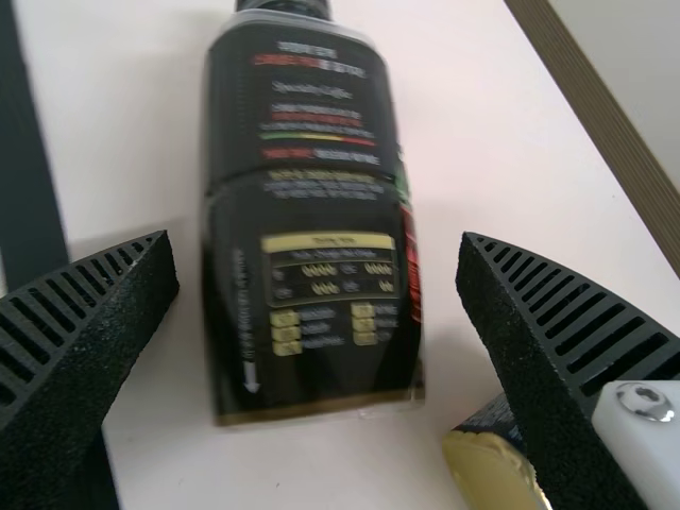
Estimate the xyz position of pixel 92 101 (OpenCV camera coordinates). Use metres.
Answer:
(-0.102, -0.063, 0.171)

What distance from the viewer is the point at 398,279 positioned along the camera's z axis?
0.110 meters

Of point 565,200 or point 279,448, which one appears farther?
point 565,200

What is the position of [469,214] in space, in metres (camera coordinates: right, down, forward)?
(0.066, -0.021, 0.213)

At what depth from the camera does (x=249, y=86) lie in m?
0.117

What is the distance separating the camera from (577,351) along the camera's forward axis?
0.072m

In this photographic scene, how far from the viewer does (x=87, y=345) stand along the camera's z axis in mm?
80

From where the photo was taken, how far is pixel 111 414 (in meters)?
0.133

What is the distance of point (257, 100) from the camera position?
0.378 feet

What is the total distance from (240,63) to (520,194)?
17.1 centimetres

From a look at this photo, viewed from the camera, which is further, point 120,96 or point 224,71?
point 120,96

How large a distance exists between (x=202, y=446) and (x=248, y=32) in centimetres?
13.3

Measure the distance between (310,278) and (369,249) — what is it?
1.8 cm

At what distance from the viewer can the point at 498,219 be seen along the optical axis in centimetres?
21.8

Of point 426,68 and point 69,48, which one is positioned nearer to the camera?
point 69,48

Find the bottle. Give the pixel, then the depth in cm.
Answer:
(309, 213), 10.5 cm

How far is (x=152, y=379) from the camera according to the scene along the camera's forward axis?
14.1 centimetres

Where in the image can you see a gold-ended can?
[494, 472]

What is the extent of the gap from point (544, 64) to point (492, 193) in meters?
0.134
